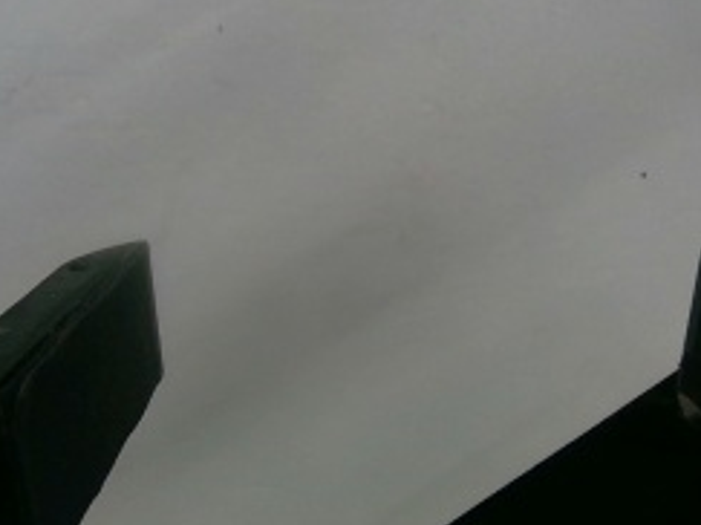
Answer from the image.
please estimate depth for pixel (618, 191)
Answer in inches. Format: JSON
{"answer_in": 7}

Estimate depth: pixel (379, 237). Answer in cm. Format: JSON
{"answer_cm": 17}

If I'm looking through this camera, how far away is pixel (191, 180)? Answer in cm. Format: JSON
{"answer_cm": 17}

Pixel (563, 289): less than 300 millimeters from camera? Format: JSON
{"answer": true}

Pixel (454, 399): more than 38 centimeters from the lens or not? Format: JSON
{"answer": false}

